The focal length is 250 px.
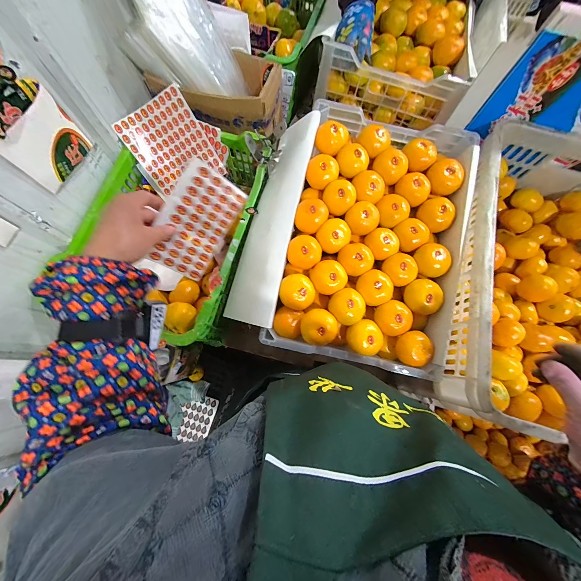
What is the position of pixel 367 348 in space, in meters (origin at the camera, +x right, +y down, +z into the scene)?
(0.142, 0.106, 0.452)

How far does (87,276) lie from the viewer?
0.818 ft

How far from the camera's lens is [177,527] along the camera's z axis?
0.130m

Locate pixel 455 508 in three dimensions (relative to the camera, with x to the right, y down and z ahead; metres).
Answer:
(0.092, 0.121, 0.137)

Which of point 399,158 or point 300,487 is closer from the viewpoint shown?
point 300,487

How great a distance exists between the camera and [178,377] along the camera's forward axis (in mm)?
553

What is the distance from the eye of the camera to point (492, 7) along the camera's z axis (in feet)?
2.116

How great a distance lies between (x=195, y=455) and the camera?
0.178 metres

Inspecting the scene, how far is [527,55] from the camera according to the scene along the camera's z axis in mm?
407

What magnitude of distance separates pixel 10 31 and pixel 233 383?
895mm

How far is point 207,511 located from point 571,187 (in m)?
0.888

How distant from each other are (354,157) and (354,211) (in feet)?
0.369

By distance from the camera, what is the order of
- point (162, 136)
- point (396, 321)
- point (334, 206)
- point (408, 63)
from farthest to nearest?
point (408, 63)
point (162, 136)
point (334, 206)
point (396, 321)

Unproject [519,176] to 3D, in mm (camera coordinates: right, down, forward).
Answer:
(532, -264, 570)

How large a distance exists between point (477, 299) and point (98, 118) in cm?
75.6

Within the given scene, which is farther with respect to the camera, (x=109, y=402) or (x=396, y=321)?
(x=396, y=321)

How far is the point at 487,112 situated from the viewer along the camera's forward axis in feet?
1.634

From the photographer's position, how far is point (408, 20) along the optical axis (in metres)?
0.648

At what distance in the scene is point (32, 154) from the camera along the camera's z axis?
0.375 meters

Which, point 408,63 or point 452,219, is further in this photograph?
point 408,63

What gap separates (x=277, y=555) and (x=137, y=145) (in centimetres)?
69.2

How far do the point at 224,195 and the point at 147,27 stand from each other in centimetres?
34.6

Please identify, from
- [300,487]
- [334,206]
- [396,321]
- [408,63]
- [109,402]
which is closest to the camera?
[300,487]
